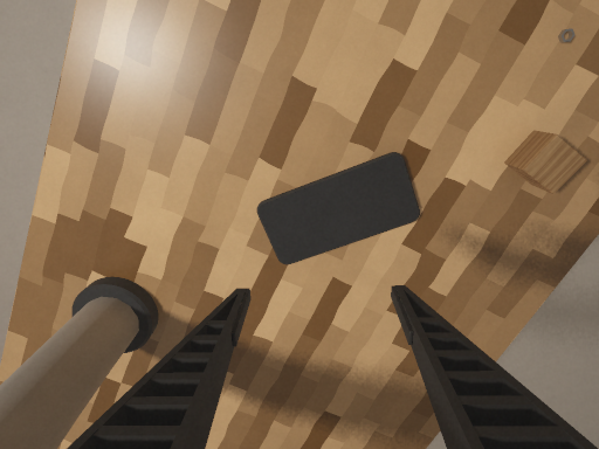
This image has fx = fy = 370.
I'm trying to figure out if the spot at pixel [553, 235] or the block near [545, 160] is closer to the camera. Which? Looks like the block near [545, 160].
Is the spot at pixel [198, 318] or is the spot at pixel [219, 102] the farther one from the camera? the spot at pixel [198, 318]
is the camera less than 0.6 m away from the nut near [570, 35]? yep
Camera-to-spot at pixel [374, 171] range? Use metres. The depth is 0.350 m.
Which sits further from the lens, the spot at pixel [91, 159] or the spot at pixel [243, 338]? Probably the spot at pixel [243, 338].
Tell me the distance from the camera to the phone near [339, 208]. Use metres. The phone near [339, 208] sits about 0.364 m away.
